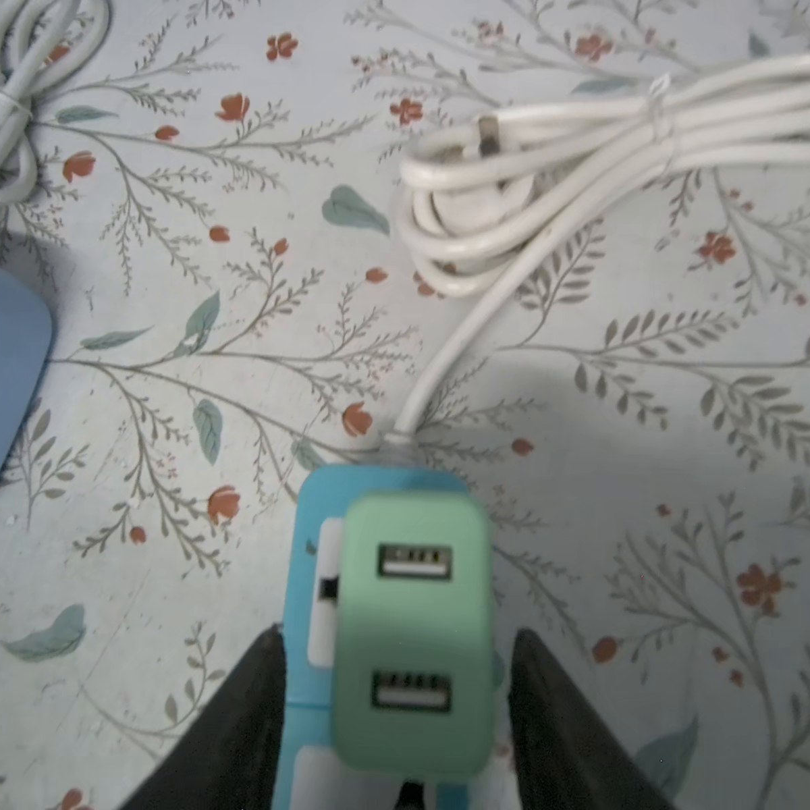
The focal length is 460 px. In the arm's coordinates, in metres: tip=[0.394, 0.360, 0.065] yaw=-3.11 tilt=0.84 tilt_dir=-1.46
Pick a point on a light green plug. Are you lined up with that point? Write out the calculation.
Light green plug: pixel (412, 651)
Going straight down, the gripper lands at: (394, 653)
Gap right in the picture ~ 0.005 m
Gap up in the picture ~ 0.003 m
Picture right, in the arm's axes = (cos(yaw), sin(yaw)) = (cos(-3.11), sin(-3.11)) = (-1.000, -0.032)
Picture up, in the arm's axes = (-sin(yaw), cos(yaw)) = (0.032, -1.000)
Move = gap right * picture right + gap up * picture up = 0.005 * (-1.000, -0.032) + 0.003 * (0.032, -1.000) = (-0.005, -0.003) m
New position = tip + move = (0.394, 0.360) + (-0.005, -0.003) = (0.389, 0.357) m
Length of the move = sqrt((-0.005)**2 + (-0.003)**2) = 0.006 m
Lined up (within 0.02 m)? 0.006 < 0.02, so yes
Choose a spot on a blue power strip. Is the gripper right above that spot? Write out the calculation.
Blue power strip: pixel (299, 769)
Going straight down, the gripper lands at: (394, 653)
Gap right in the picture ~ -0.025 m
Gap up in the picture ~ -0.025 m
Picture right, in the arm's axes = (cos(yaw), sin(yaw)) = (cos(-3.11), sin(-3.11)) = (-1.000, -0.032)
Picture up, in the arm's axes = (-sin(yaw), cos(yaw)) = (0.032, -1.000)
Move = gap right * picture right + gap up * picture up = -0.025 * (-1.000, -0.032) + (-0.025) * (0.032, -1.000) = (0.024, 0.026) m
New position = tip + move = (0.394, 0.360) + (0.024, 0.026) = (0.418, 0.386) m
Length of the move = sqrt(0.024**2 + 0.026**2) = 0.035 m
Lined up (within 0.02 m)? 0.035 >= 0.02, so no
